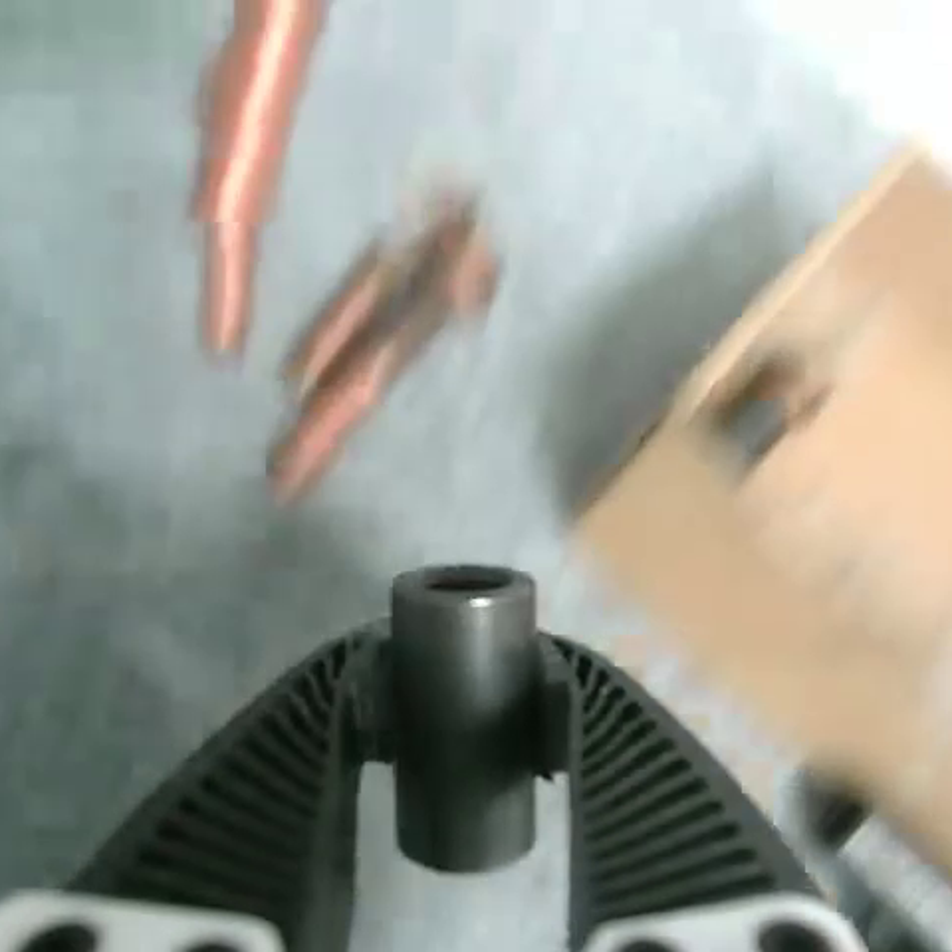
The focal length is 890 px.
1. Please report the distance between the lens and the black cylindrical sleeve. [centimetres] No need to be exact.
~11 cm
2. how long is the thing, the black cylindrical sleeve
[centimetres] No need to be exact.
~4 cm
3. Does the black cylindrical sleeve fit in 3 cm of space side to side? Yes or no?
Yes
